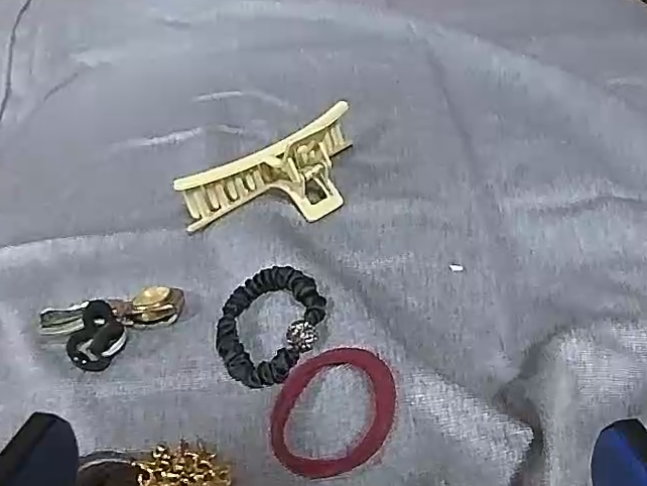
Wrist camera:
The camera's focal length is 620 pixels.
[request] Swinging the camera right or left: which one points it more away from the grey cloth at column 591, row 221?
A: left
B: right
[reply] A
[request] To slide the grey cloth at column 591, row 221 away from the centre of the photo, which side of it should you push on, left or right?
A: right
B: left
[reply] B
